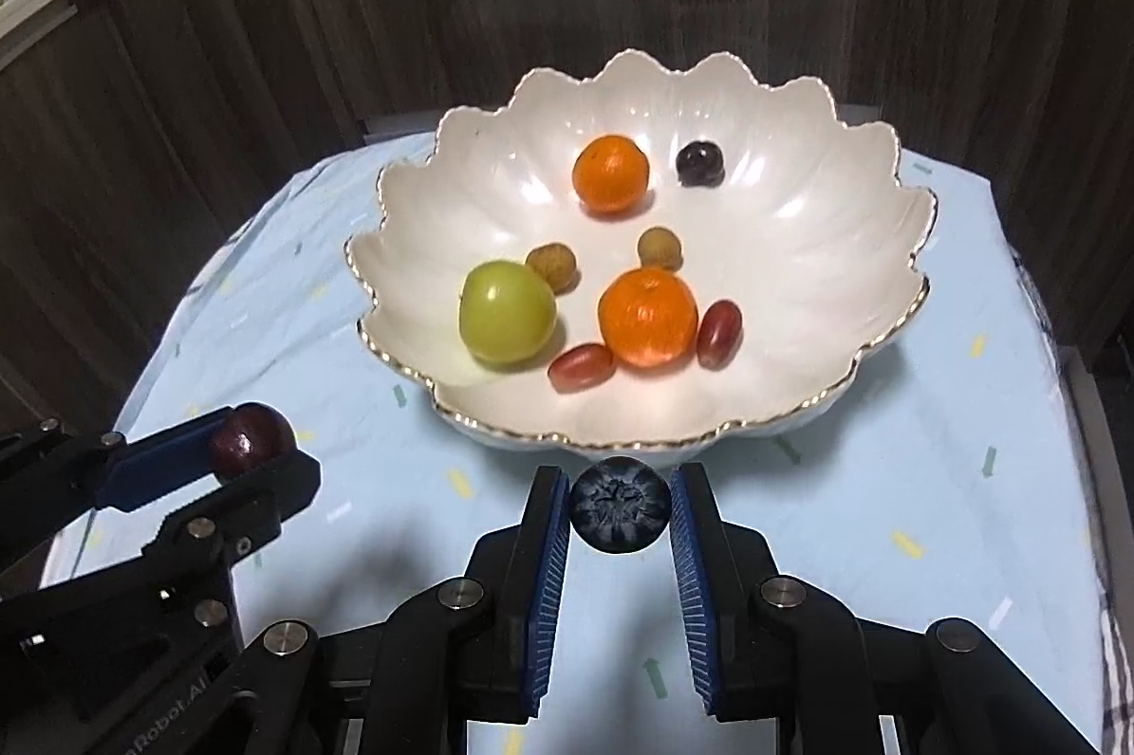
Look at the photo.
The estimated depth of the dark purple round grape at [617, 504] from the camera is 11.5 cm.
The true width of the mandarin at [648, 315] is 4.4 cm.
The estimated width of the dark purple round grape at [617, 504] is 2.0 cm.
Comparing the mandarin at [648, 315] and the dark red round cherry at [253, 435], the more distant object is the mandarin.
